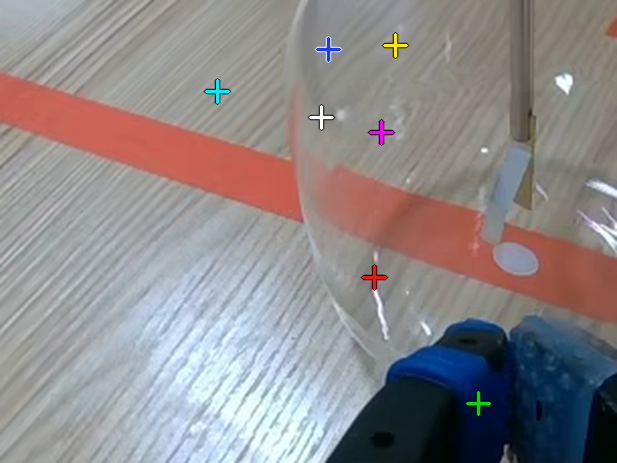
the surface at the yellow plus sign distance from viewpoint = 0.27 m.
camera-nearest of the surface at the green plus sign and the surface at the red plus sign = The surface at the green plus sign.
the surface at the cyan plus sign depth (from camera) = 0.27 m.
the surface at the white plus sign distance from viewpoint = 0.25 m.
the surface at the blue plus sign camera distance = 0.27 m.
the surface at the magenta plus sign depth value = 0.24 m.
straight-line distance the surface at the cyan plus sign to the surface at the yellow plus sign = 0.06 m.
